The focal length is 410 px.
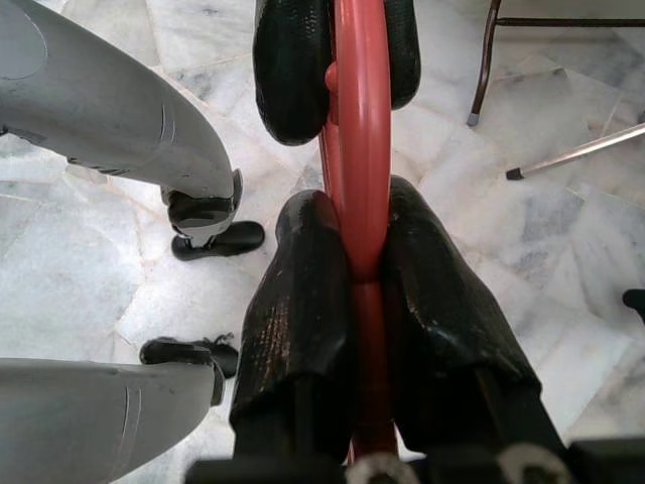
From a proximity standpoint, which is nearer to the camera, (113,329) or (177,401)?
(177,401)

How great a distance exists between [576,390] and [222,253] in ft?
2.383

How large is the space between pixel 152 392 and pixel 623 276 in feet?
3.005

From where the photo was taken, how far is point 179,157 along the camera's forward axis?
332mm

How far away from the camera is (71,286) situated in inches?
30.24

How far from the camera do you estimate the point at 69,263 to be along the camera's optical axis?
782mm

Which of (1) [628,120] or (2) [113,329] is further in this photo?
(1) [628,120]

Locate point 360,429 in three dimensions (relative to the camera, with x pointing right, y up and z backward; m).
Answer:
(0.006, -0.033, -0.067)

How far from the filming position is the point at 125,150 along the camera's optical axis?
0.953 feet

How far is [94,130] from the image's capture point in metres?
0.265

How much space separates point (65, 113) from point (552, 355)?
87.1 cm

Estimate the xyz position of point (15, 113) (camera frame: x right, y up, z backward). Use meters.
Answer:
(-0.180, 0.069, -0.233)

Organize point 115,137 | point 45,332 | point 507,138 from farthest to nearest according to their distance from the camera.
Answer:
1. point 507,138
2. point 45,332
3. point 115,137

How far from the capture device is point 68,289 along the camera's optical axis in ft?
2.513

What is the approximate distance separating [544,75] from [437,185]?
0.409m

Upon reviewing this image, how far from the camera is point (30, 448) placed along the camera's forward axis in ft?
0.698

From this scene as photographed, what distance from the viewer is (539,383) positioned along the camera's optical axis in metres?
0.071

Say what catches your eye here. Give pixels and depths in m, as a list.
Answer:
- marble floor (564,263): 0.838 m
